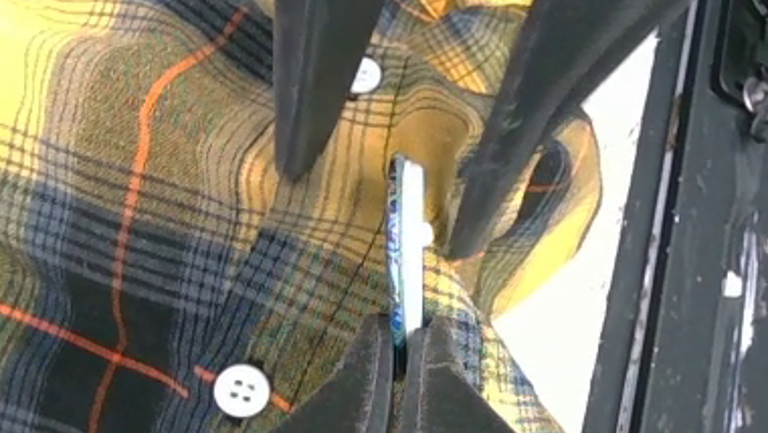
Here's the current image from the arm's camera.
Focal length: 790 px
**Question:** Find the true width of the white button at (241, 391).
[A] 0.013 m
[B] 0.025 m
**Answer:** A

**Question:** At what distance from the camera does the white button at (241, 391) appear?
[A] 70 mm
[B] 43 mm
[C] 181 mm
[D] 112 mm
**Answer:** C

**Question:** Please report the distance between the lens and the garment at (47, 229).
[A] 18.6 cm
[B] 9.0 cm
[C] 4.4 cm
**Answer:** A

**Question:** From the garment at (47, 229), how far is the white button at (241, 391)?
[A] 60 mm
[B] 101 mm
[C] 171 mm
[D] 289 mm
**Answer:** A

